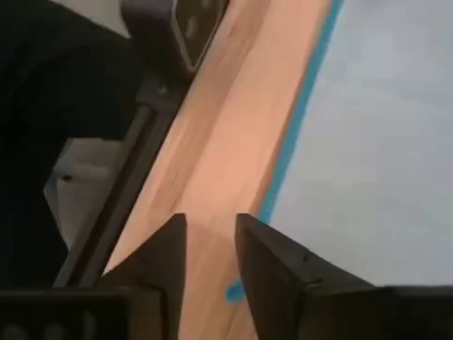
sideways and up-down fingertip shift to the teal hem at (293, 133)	46 mm to the right, 19 mm up
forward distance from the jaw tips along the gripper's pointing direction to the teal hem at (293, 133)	56 mm
